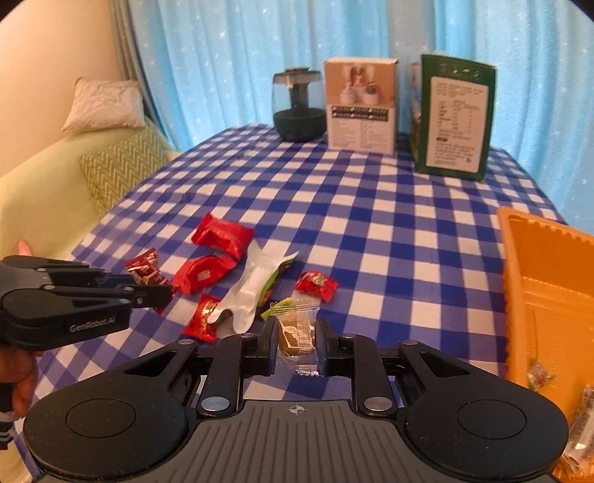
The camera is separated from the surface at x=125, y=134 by 108 centimeters.
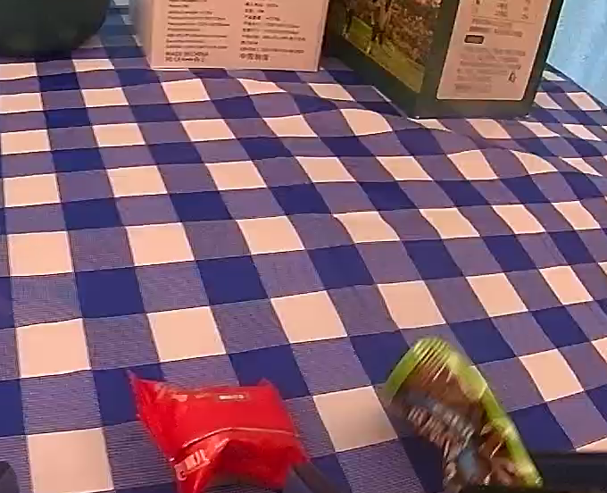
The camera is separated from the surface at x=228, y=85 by 47 centimeters.
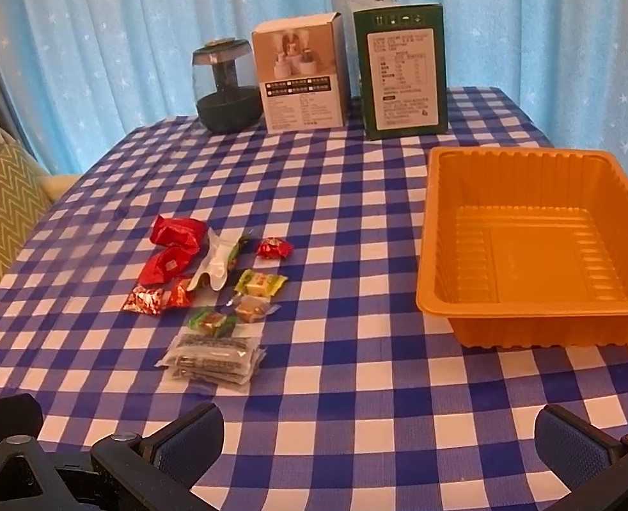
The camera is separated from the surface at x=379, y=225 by 53 centimeters.
